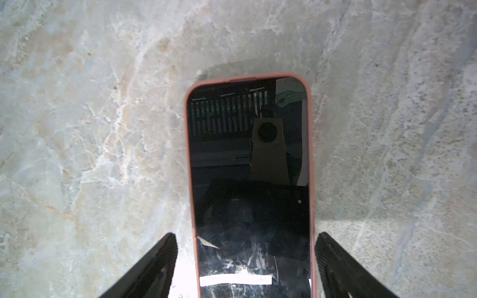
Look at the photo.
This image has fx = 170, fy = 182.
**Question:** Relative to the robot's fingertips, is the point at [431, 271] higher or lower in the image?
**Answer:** lower

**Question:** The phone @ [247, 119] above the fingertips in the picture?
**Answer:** yes

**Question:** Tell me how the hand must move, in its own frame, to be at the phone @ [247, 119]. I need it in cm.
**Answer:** right 0.3, up 5.7, forward 3.2

